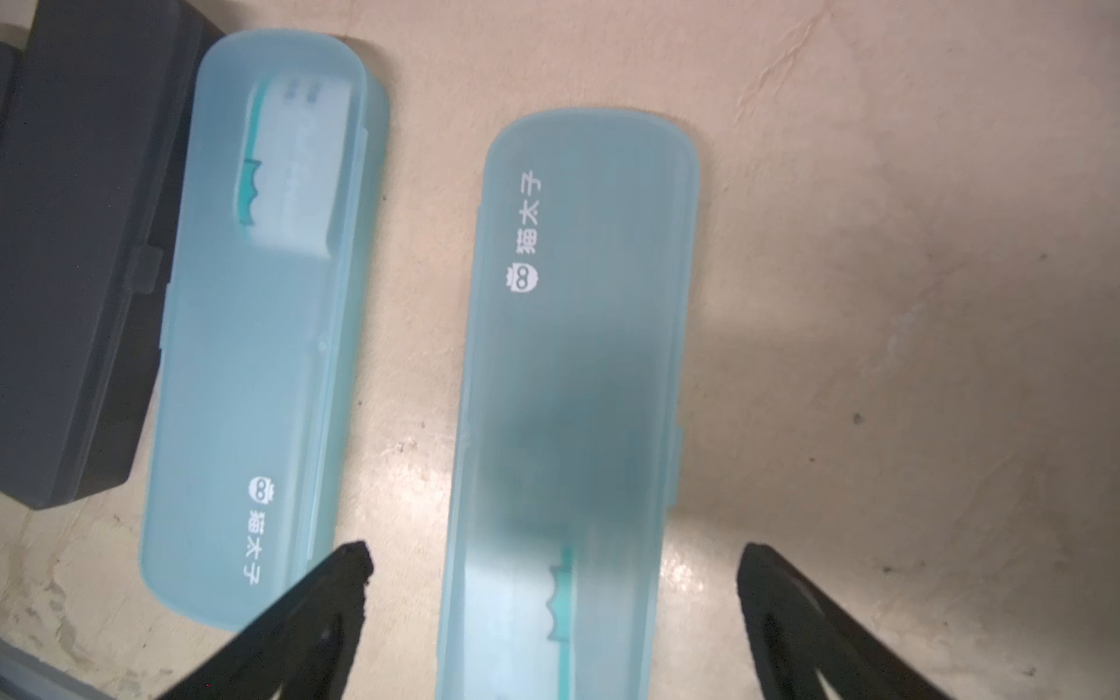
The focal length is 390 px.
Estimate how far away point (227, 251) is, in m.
0.154
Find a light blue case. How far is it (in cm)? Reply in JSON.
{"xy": [569, 436], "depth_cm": 13.6}
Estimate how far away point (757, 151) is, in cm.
14.3
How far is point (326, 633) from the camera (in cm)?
8.1
